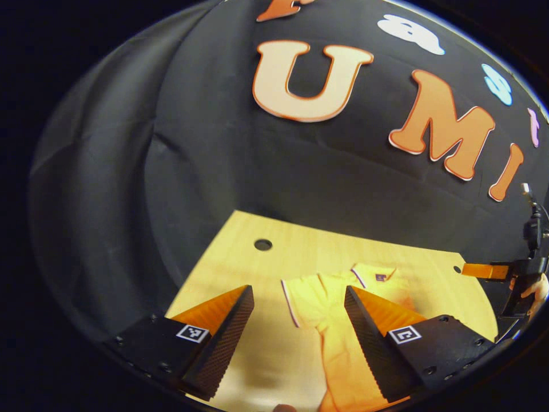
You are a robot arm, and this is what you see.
The distance between the camera and pixel (173, 94) comes out to 15.6 inches.
Between pixel (310, 201) and the shirt at (318, 306), the lens is nearest to the shirt at (318, 306).
Looking at pixel (276, 102) and pixel (214, 145), the one further back is pixel (214, 145).
The distance separating the shirt at (318, 306) and pixel (273, 167) is roughly 18.8 inches.
Seen from the camera, pixel (206, 166) lies at a depth of 22.3 inches.
Pixel (310, 201) lies at a distance from pixel (173, 94) of about 24.3 inches.
From the lens, pixel (273, 167) is about 22.6 inches away.
The distance separating pixel (214, 145) and pixel (276, 102) is roughly 9.7 inches.
